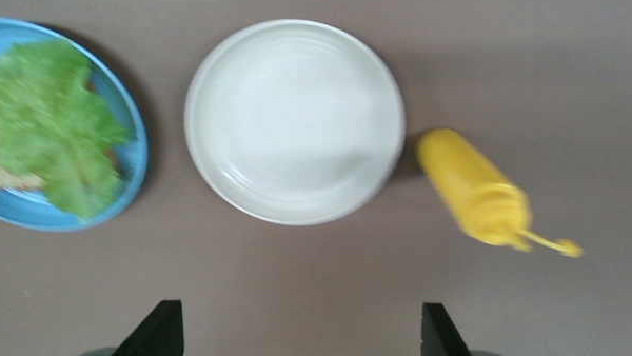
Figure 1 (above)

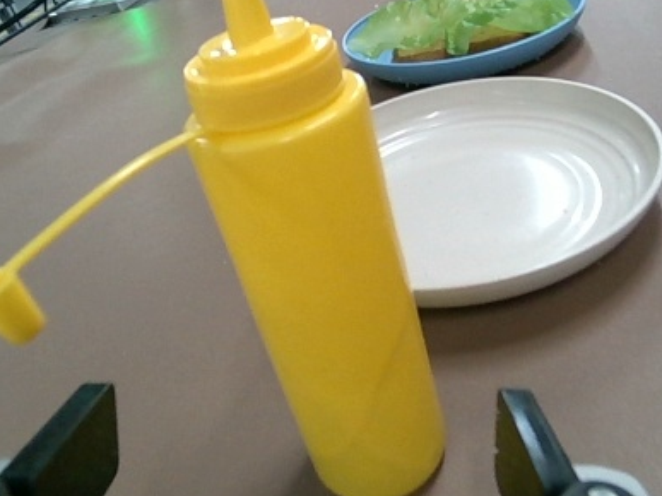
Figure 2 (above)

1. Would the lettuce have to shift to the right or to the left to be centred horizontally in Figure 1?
right
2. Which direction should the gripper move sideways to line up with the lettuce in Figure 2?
right
